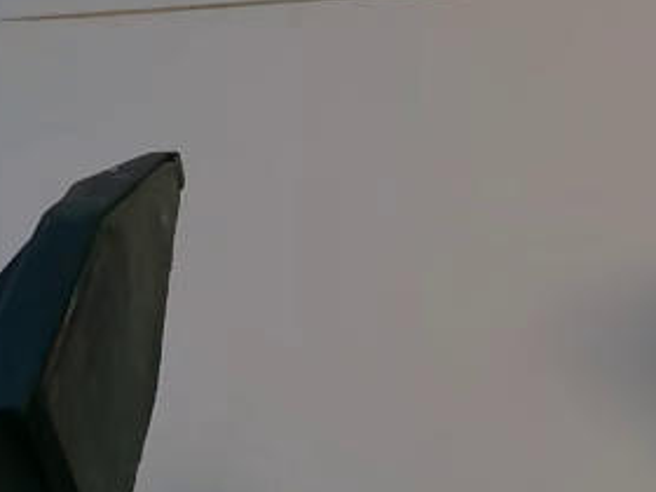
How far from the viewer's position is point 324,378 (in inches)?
9.64

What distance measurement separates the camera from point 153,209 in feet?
0.371

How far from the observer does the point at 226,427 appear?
0.774 ft

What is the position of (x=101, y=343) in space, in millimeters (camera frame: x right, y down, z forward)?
(-22, 9, 95)

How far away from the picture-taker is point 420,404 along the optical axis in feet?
0.784

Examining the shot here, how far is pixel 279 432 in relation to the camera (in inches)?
9.21

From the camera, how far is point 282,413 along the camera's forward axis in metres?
0.238

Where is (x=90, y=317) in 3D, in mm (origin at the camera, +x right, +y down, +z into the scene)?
(-23, 7, 92)

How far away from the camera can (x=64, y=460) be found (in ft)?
0.278

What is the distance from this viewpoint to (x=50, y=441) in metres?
0.082

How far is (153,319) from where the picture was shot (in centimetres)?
11.3
